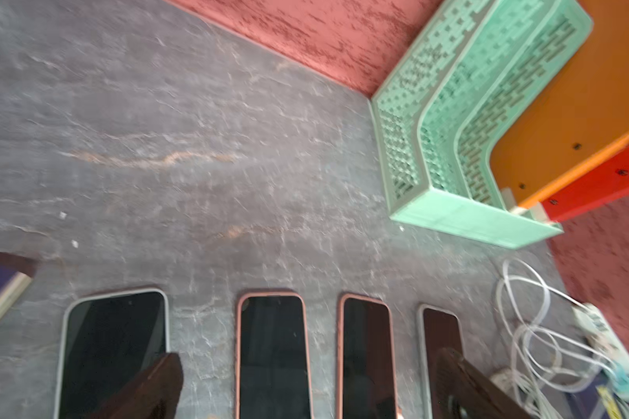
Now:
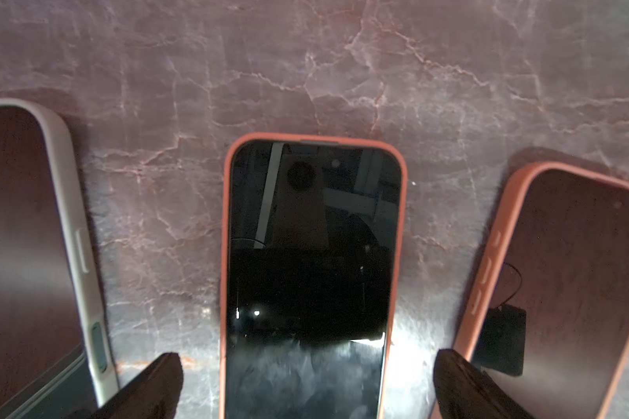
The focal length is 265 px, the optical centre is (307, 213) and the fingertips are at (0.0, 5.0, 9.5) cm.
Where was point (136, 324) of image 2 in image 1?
[186, 400]
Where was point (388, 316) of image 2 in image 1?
[307, 368]
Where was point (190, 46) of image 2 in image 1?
[220, 264]
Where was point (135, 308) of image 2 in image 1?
[186, 390]
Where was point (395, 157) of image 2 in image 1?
[299, 298]
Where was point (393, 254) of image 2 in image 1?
[304, 340]
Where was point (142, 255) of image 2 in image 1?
[193, 358]
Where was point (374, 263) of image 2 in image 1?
[298, 343]
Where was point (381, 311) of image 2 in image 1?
[304, 369]
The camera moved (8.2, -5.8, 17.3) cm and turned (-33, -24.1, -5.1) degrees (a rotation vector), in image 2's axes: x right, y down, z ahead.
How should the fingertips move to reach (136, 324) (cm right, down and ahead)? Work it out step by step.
In image 1: (186, 400)
Lens distortion: small
Corrected for the turn = (186, 400) rotated by (33, 24.1, 5.1) degrees = (311, 211)
Parallax in x = 311 - 136 = 175 px
Pixels from centre = 311 - 307 = 4 px
Depth = (focal length × move right - pixels from centre × move ahead) / parallax = (265 × 8.2 - 4 × 17.3) / 175 = (2173 - 69.2) / 175 = 2103.8 / 175 = 12.0 cm
Right of the camera ≈ -7.8 cm
Down from the camera ≈ 4.7 cm
Offset = (right, down, depth) - fingertips = (-7.8, 4.7, 12.0) - (0.0, 5.0, 9.5) = (-7.8, -0.3, 2.5) cm
Between the fingers? no
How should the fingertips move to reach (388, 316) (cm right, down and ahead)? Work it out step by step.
In image 1: (307, 368)
Lens distortion: small, but non-square pixels can throw off triangulation
Depth ≈ 12.0 cm
Right of the camera ≈ 3.7 cm
Down from the camera ≈ 4.4 cm
Offset = (right, down, depth) - fingertips = (3.7, 4.4, 12.0) - (0.0, 5.0, 9.5) = (3.7, -0.6, 2.5) cm
Between the fingers? no
